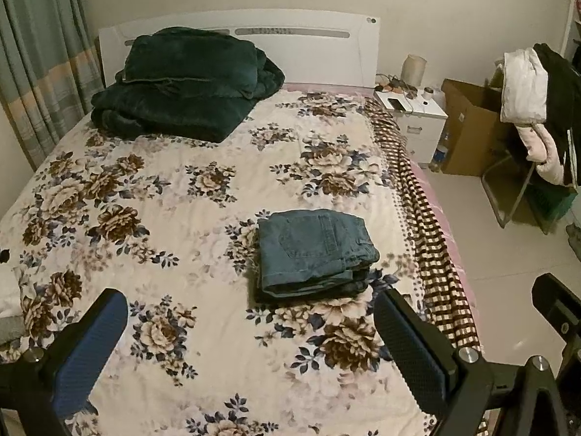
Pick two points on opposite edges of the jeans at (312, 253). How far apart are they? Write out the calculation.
Real size ~ 29.4 cm
Edges: (257, 259), (376, 248)
Size in the image = sqrt((376 - 257)**2 + (259 - 248)**2) = 120 px
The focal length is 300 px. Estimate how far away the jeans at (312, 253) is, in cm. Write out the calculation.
Distance from the camera = focal length * real size / size in the image = 300 * 29.4 / 120 = 73.5 cm
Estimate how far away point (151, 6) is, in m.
1.489
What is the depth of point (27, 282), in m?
0.734
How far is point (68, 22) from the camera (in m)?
1.302
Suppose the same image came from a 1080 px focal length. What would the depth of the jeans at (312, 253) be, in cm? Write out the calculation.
Distance from the camera = focal length * real size / size in the image = 1080 * 29.4 / 120 = 264.6 cm
